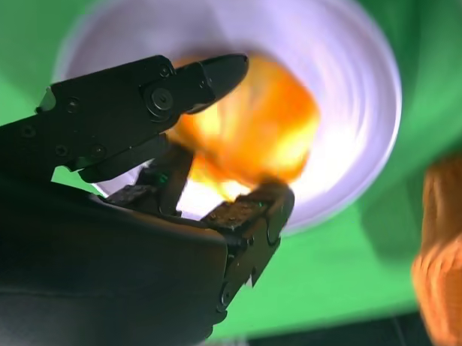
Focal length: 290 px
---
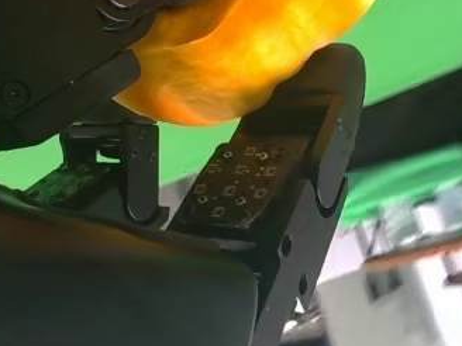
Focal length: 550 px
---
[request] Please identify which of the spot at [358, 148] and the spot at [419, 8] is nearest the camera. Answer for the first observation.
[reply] The spot at [419, 8].
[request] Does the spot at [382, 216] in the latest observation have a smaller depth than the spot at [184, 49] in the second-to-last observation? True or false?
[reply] False.
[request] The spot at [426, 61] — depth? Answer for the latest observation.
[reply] ~39.1cm.
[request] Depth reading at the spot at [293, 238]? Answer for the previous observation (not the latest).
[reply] ~27.0cm.
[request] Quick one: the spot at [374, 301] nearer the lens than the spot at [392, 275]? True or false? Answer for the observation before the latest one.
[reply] False.
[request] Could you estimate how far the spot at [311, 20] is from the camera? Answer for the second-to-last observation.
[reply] ~13.1cm.
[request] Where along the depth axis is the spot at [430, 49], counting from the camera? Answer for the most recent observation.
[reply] ~37.0cm.
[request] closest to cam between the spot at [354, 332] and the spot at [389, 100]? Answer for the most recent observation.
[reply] The spot at [389, 100].
